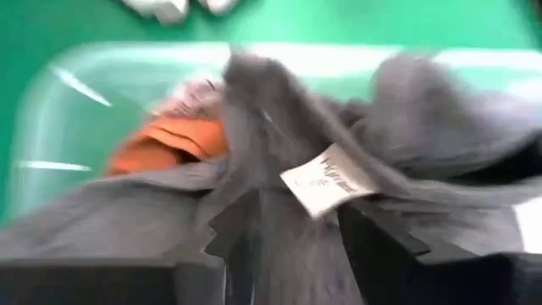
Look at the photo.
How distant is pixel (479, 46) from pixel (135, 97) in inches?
13.8

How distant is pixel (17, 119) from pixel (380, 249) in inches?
13.8

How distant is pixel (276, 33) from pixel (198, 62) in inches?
3.3

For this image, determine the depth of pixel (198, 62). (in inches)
10.9

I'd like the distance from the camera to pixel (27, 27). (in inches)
11.3

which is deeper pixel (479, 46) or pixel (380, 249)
pixel (479, 46)

